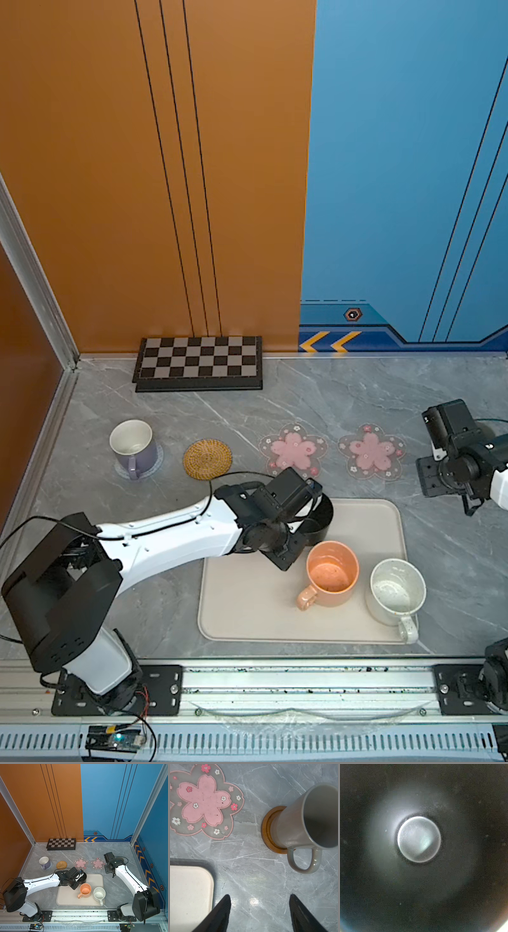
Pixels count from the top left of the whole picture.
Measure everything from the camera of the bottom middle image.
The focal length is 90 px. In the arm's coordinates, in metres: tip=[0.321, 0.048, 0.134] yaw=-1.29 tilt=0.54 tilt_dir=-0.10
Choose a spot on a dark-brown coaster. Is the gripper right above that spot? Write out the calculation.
Dark-brown coaster: pixel (266, 829)
Spot straight below the gripper: (246, 870)
Error right in the picture ≈ 0.045 m
Error up in the picture ≈ 0.088 m
Picture right, in the arm's axes = (cos(yaw), sin(yaw)) = (cos(-1.29), sin(-1.29)) = (0.277, -0.961)
Picture up, in the arm's axes = (-sin(yaw), cos(yaw)) = (0.961, 0.277)
Move = error right · picture right + error up · picture up = 0.045 · (0.277, -0.961) + 0.088 · (0.961, 0.277) = (0.097, -0.019) m
Target = tip + move = (0.321, 0.048) + (0.097, -0.019) = (0.418, 0.029) m
Distance to move = √(0.097² + (-0.019)²) = 0.099 m
Lined up (within 0.02 m)? 0.099 ≥ 0.02, so no
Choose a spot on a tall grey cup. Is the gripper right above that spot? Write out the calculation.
Tall grey cup: pixel (317, 822)
Spot straight below the gripper: (246, 870)
Error right in the picture ≈ 0.126 m
Error up in the picture ≈ 0.094 m
Picture right, in the arm's axes = (cos(yaw), sin(yaw)) = (cos(-1.29), sin(-1.29)) = (0.277, -0.961)
Picture up, in the arm's axes = (-sin(yaw), cos(yaw)) = (0.961, 0.277)
Move = error right · picture right + error up · picture up = 0.126 · (0.277, -0.961) + 0.094 · (0.961, 0.277) = (0.125, -0.095) m
Target = tip + move = (0.321, 0.048) + (0.125, -0.095) = (0.446, -0.047) m
Distance to move = √(0.125² + (-0.095)²) = 0.157 m
Lined up (within 0.02 m)? 0.157 ≥ 0.02, so no
